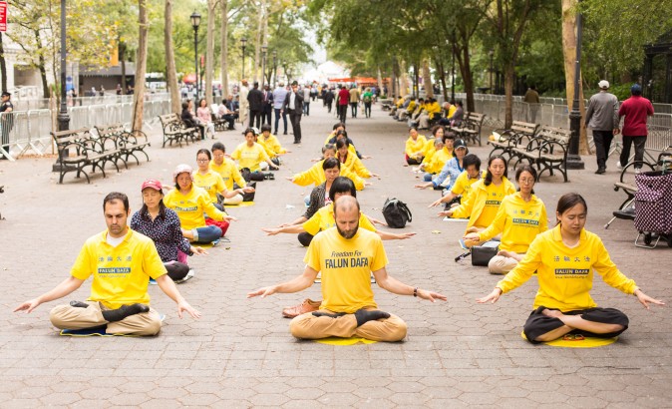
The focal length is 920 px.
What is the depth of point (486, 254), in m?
10.594
